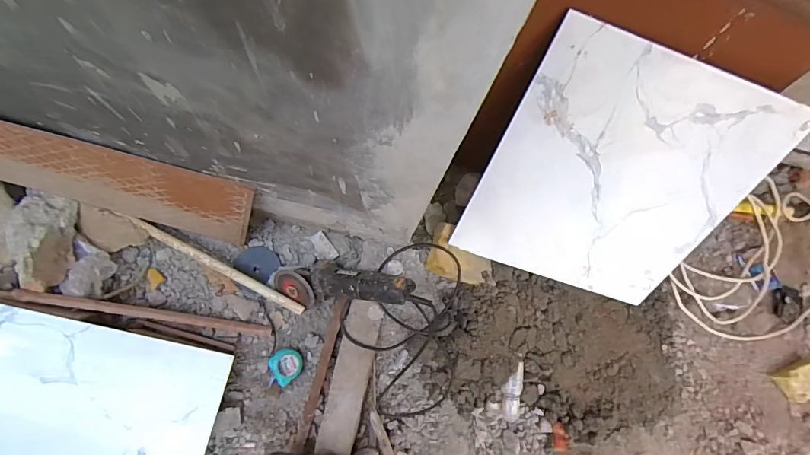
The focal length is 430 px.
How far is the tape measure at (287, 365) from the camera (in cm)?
92.9
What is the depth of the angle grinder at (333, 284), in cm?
86.5
